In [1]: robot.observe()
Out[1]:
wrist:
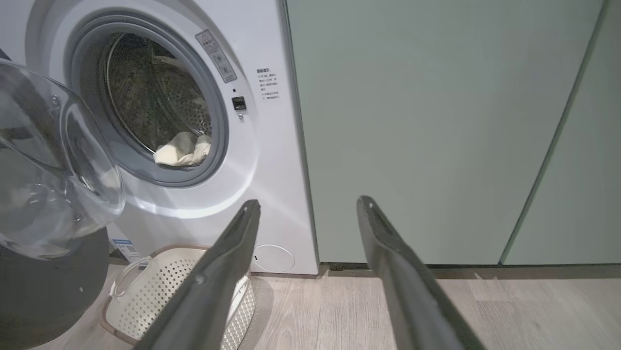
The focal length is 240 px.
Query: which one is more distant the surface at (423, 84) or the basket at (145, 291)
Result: It's the basket at (145, 291).
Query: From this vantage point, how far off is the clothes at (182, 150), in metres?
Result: It's about 0.605 m away.
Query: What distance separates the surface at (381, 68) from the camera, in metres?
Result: That's 0.357 m.
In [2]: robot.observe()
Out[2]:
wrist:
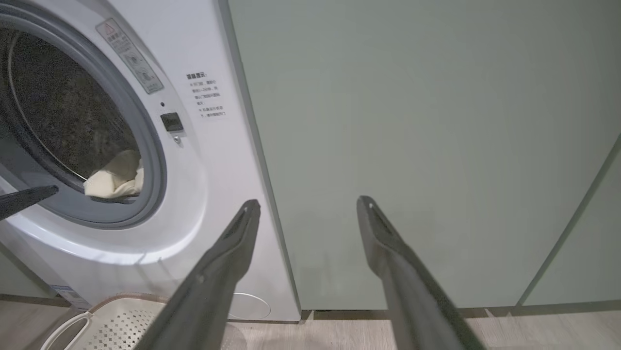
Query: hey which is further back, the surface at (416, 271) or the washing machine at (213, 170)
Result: The washing machine at (213, 170) is farther.
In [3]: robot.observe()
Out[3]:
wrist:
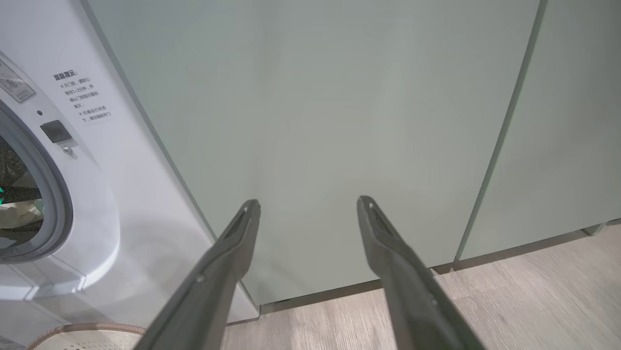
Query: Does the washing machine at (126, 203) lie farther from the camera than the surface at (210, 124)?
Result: yes
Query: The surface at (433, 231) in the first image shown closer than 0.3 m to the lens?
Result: no
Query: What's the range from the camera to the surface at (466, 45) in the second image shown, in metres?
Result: About 0.219 m from the camera.
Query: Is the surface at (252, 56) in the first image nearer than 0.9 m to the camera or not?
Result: yes
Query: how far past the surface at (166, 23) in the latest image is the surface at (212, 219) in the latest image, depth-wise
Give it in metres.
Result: Around 0.131 m, I think.
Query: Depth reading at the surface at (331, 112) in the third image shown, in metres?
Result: Roughly 0.267 m.
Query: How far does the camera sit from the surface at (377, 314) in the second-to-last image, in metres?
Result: 0.552 m from the camera.
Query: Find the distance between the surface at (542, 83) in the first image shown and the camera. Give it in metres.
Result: Roughly 0.346 m from the viewpoint.
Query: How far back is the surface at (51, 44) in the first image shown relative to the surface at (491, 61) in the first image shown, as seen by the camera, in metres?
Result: by 0.065 m
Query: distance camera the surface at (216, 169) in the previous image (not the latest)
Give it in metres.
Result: Roughly 0.308 m from the viewpoint.
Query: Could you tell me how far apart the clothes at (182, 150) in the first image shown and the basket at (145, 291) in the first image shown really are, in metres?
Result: Looks like 0.364 m.
